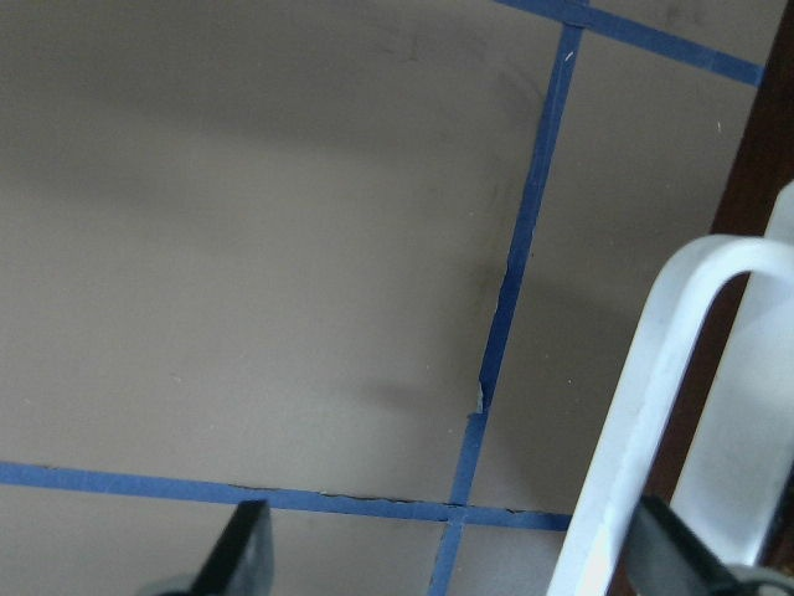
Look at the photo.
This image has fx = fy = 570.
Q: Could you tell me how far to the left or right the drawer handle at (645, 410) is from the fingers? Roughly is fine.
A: 46 millimetres right or so.
